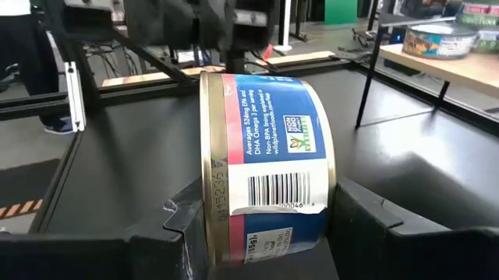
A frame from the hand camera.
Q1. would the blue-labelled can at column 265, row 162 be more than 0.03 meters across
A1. yep

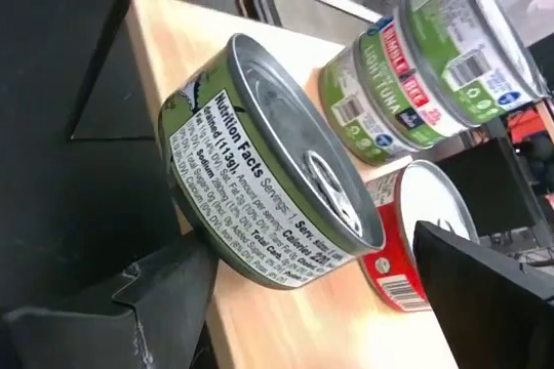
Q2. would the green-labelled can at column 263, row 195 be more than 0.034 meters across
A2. yep

